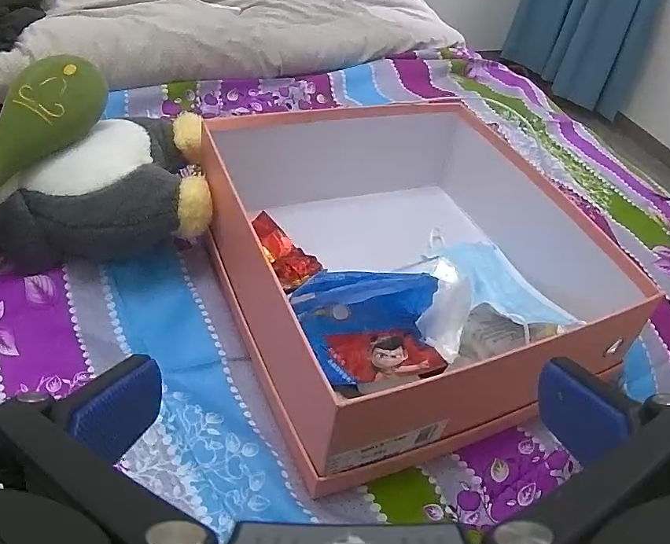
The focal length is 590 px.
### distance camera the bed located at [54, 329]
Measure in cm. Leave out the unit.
47.7

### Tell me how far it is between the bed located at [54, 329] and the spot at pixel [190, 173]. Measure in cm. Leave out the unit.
20.6

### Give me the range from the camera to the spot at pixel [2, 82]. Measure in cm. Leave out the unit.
61.8

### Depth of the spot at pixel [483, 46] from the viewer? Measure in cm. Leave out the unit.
245.8

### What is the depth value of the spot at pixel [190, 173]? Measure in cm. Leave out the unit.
57.1

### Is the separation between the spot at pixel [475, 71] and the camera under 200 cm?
Yes.

